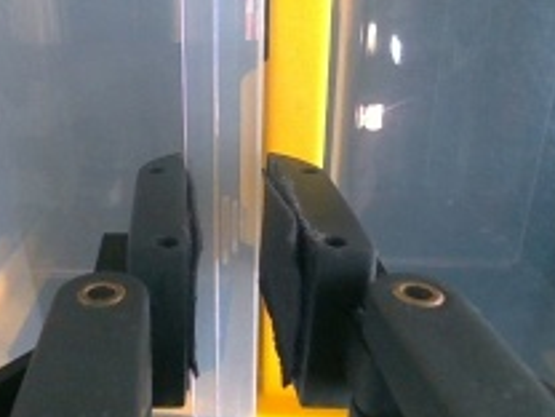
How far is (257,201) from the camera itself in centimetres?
9.9

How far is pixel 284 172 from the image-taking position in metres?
0.098

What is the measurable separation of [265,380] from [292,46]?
0.255 feet

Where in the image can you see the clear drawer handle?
(222, 156)

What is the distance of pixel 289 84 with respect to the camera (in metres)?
0.119

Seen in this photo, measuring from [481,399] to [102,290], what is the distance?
0.043m

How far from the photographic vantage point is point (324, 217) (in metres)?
0.086

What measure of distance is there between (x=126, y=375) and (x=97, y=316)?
0.034 feet

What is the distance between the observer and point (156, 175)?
0.312ft

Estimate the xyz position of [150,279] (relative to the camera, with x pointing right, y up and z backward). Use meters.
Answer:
(-0.017, -0.009, -0.075)

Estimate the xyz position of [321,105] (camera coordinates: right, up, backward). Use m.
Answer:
(0.009, 0.021, -0.121)

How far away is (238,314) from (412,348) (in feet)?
0.138

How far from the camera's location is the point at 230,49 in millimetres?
90

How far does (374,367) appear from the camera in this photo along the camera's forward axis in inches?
2.90

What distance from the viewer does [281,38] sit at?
11.6 centimetres
